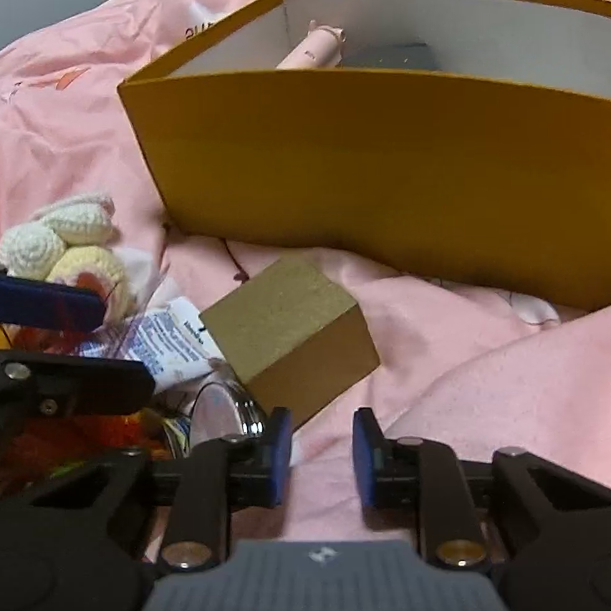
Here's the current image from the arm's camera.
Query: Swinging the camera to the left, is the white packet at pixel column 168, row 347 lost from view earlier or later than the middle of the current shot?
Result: later
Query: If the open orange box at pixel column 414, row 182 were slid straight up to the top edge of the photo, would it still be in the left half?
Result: no
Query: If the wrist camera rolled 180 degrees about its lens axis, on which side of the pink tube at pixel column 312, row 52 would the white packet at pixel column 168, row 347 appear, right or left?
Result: right
